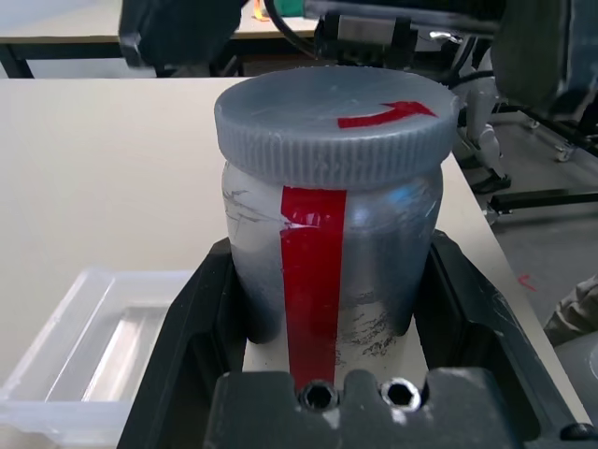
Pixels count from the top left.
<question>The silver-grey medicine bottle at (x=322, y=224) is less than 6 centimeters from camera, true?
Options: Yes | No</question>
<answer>No</answer>
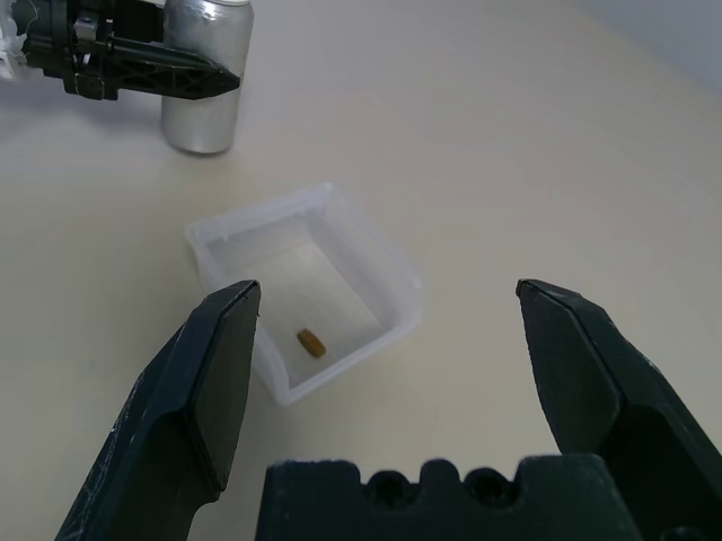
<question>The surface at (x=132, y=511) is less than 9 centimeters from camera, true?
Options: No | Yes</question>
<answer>Yes</answer>
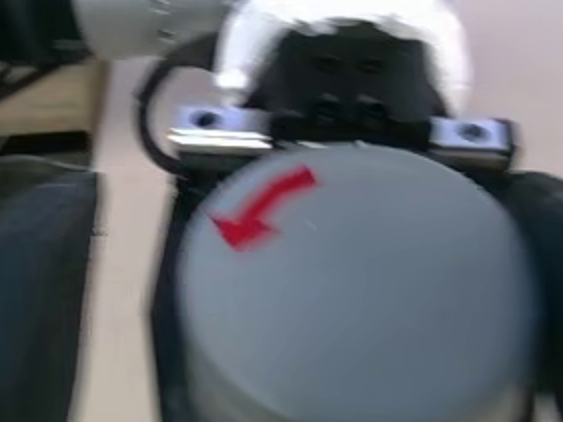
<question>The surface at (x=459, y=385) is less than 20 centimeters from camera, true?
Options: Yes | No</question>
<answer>Yes</answer>
